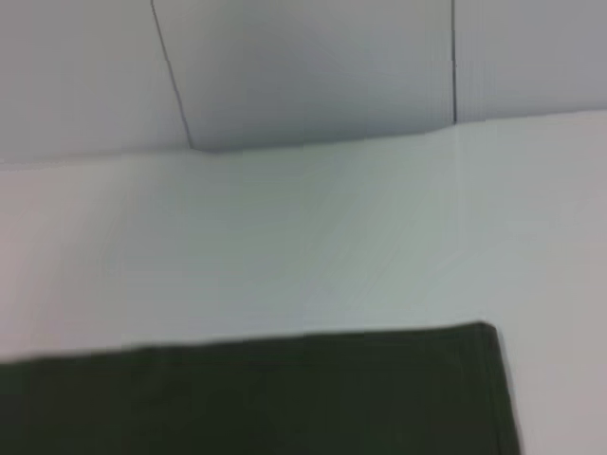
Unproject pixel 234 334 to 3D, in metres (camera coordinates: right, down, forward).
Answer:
(-0.066, 0.094, 0.511)

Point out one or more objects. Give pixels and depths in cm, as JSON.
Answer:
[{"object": "wall panel", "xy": [313, 67], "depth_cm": 80.0}, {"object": "shirt", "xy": [257, 397], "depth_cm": 44.1}]

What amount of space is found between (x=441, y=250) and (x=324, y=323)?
144 mm

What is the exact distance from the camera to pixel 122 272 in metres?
0.64

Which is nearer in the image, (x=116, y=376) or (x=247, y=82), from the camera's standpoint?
(x=116, y=376)

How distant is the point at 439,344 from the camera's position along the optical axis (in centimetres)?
45.2

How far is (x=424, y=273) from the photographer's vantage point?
0.54 metres

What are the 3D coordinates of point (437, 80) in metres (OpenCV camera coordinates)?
(0.175, -0.203, 0.786)

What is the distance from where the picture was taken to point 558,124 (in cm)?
76.2

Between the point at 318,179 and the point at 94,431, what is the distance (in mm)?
418

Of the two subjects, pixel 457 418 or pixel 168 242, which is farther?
pixel 168 242

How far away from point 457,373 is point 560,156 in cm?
37.4

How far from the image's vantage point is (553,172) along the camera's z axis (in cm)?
65.5

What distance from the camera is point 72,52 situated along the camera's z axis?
2.760ft

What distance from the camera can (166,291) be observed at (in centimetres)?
59.2

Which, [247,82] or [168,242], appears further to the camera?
[247,82]

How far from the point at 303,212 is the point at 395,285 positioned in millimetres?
191

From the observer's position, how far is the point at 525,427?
37.4 cm
